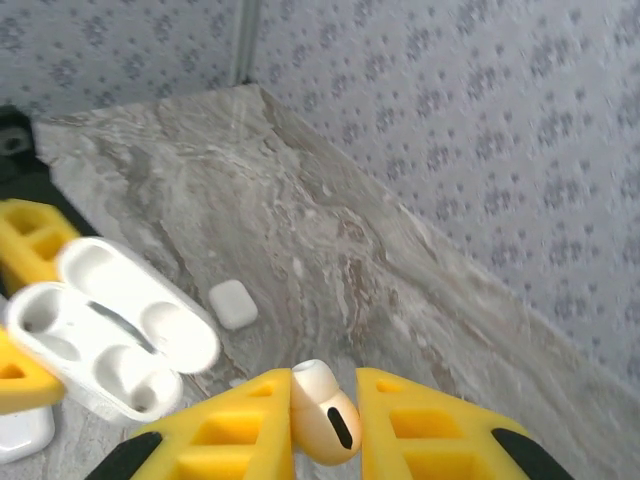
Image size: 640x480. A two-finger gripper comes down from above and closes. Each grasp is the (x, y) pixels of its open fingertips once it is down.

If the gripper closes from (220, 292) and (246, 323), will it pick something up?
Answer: No

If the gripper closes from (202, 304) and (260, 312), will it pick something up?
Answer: Yes

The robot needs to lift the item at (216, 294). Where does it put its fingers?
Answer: [[206, 318], [256, 298]]

